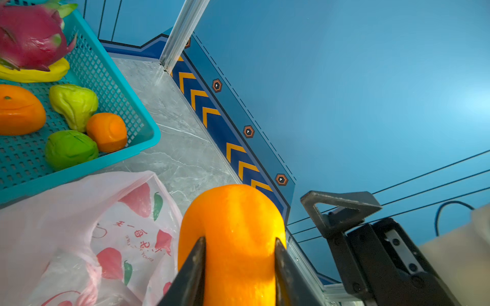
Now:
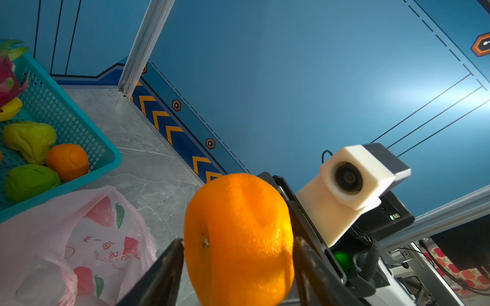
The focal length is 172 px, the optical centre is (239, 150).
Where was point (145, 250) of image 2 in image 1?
hidden
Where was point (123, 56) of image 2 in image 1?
[167, 27]
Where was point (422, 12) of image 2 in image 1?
out of view
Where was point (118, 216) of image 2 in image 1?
[155, 207]
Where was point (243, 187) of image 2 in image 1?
moved
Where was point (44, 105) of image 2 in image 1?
[89, 69]
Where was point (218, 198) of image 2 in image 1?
moved
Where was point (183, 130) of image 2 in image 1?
[221, 114]
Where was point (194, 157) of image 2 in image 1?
[228, 144]
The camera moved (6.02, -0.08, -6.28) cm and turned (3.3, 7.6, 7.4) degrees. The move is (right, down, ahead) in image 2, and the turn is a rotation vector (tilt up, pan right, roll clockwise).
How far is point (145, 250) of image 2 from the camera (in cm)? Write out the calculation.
Match in image 1: hidden, so can't triangulate
Estimated depth ~ 27.7 cm
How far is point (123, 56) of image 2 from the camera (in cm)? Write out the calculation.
Match in image 1: (167, 27)
Lens distortion: small, but non-square pixels can throw off triangulation
Estimated depth ~ 63.6 cm
